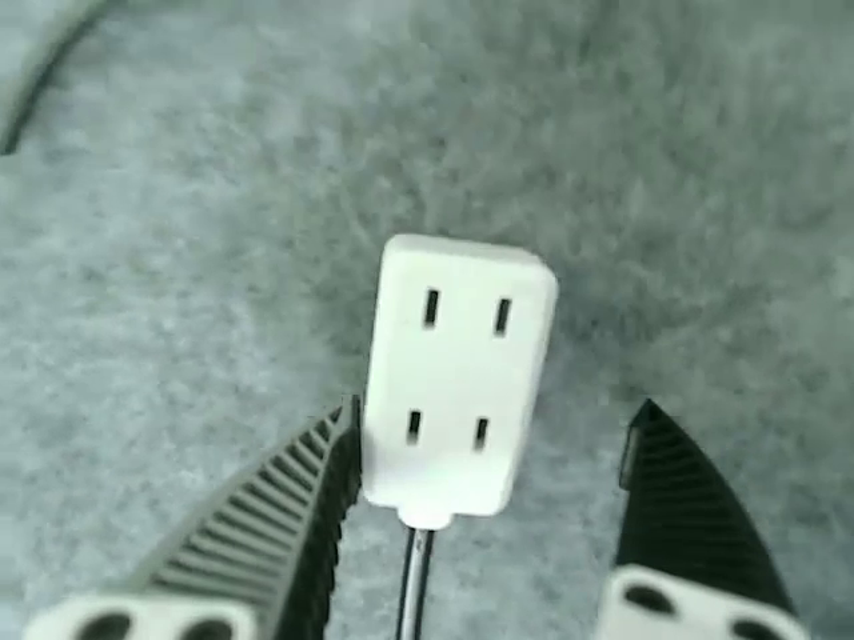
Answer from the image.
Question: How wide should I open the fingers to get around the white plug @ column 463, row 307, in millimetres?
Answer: 30 mm.

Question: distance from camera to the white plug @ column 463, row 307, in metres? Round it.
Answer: 0.10 m.

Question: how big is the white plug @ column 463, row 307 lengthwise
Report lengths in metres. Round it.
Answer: 0.06 m.

